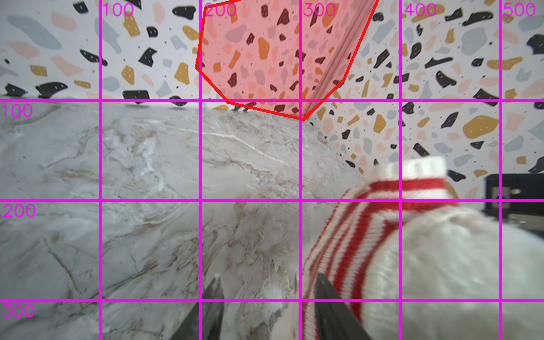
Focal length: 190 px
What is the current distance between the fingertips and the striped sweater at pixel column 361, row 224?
7.5 cm
